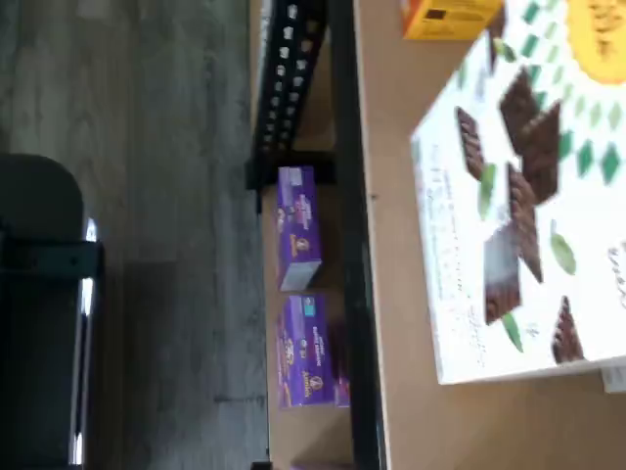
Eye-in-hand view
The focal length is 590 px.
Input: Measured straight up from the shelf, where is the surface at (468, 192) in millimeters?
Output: around 69 mm
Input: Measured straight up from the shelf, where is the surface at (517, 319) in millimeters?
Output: around 94 mm
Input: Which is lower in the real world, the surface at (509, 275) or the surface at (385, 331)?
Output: the surface at (385, 331)
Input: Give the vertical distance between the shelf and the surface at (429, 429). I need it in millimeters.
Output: around 0 mm
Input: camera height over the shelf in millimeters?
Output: around 305 mm
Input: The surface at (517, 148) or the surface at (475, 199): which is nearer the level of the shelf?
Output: the surface at (475, 199)
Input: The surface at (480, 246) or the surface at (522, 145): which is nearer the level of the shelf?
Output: the surface at (480, 246)
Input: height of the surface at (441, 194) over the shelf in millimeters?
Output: around 37 mm
